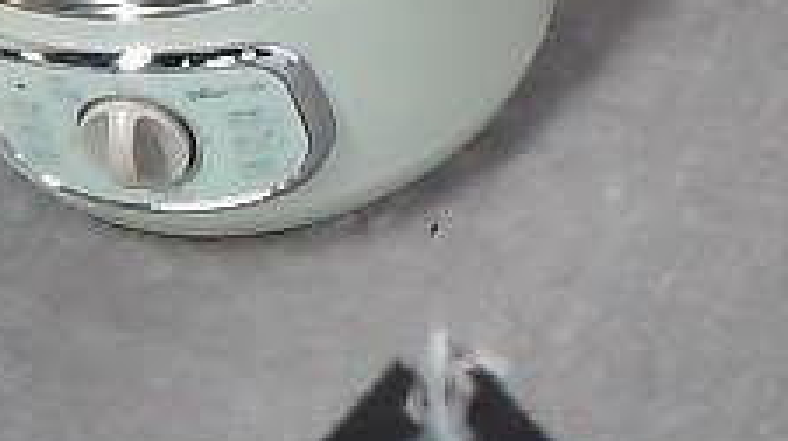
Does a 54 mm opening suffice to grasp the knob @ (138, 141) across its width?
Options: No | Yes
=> Yes
